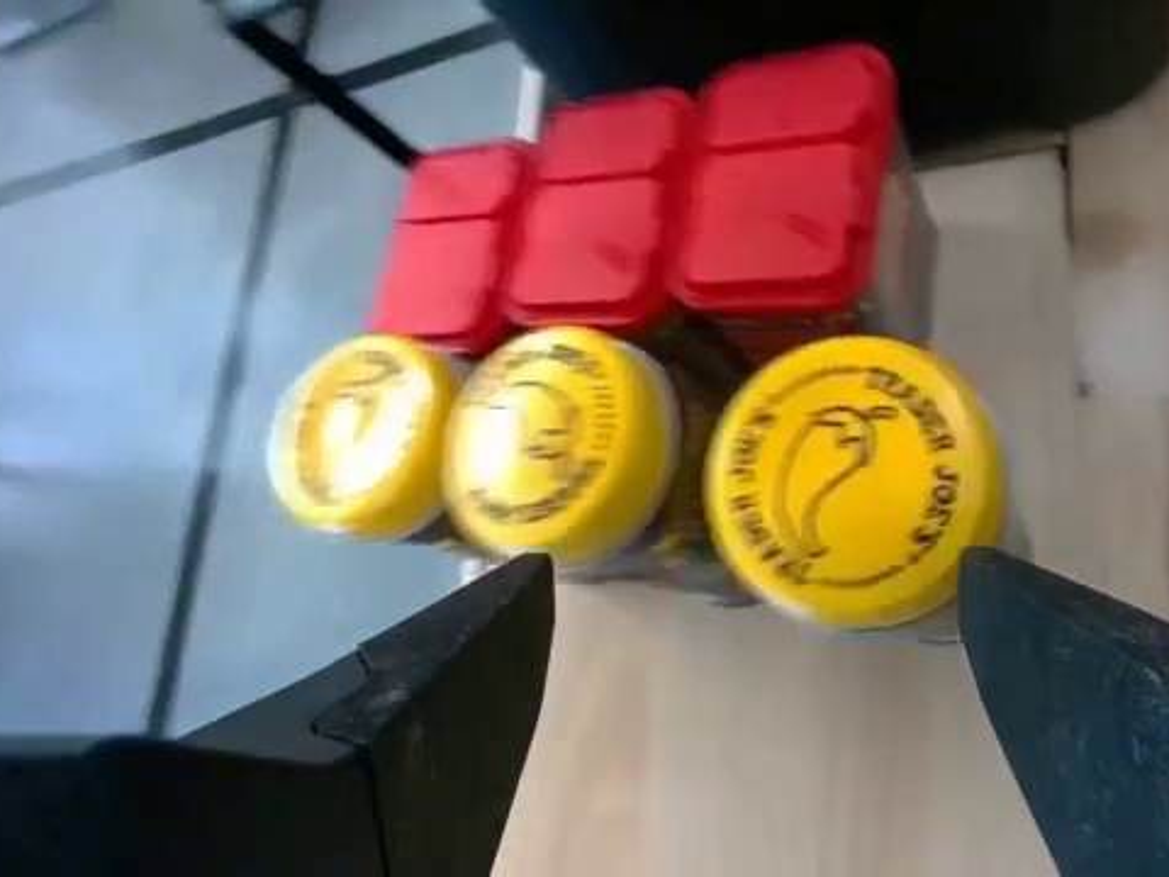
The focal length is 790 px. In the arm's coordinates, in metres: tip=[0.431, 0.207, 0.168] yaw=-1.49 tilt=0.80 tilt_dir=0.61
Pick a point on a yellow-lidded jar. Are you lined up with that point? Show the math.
Yellow-lidded jar: pixel (856, 471)
Where the gripper would land, going straight down: (813, 600)
Error right in the picture ≈ 0.009 m
Error up in the picture ≈ 0.019 m
Picture right, in the arm's axes = (cos(yaw), sin(yaw)) = (cos(-1.49), sin(-1.49)) = (0.081, -0.997)
Picture up, in the arm's axes = (-sin(yaw), cos(yaw)) = (0.997, 0.081)
Move = error right × picture right + error up × picture up = 0.009 × (0.081, -0.997) + 0.019 × (0.997, 0.081) = (0.020, -0.007) m
New position = tip + move = (0.431, 0.207) + (0.020, -0.007) = (0.451, 0.200) m
Distance to move = √(0.020² + (-0.007)²) = 0.021 m
Lined up (within 0.02 m)? 0.021 ≥ 0.02, so no
